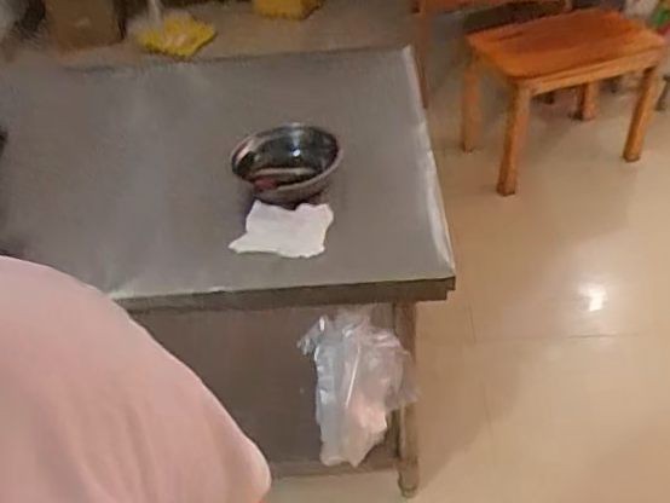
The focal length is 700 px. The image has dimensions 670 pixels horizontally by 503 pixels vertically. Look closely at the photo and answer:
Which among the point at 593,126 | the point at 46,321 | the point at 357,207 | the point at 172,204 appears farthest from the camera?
the point at 593,126

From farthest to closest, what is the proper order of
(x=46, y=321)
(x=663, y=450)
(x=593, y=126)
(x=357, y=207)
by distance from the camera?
(x=593, y=126)
(x=663, y=450)
(x=357, y=207)
(x=46, y=321)

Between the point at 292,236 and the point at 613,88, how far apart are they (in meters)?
1.932

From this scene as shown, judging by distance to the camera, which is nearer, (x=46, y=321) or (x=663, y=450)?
(x=46, y=321)

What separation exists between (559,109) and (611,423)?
4.200 feet

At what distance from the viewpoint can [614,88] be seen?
263.7cm

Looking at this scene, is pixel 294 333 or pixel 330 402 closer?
pixel 330 402

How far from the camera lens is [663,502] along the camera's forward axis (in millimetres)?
1978

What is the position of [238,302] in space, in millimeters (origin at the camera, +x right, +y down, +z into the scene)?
(-151, 81, 1105)

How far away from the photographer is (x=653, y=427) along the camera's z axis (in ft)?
6.673

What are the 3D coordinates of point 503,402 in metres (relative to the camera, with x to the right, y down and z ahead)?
(0.472, 0.421, 1.966)

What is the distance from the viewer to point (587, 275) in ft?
7.324

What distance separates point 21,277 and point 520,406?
189.1 cm

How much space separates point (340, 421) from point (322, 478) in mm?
458

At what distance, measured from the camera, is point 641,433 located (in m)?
2.046

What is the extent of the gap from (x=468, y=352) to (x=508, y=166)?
83.5 cm

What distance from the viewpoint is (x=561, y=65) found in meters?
2.630

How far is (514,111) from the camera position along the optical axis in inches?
96.87

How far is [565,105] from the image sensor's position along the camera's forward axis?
109.92 inches

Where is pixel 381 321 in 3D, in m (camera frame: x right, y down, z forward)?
(0.083, 0.124, 1.257)

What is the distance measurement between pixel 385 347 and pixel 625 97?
1979 mm

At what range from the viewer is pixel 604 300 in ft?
7.038

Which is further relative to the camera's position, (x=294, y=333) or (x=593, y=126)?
(x=593, y=126)
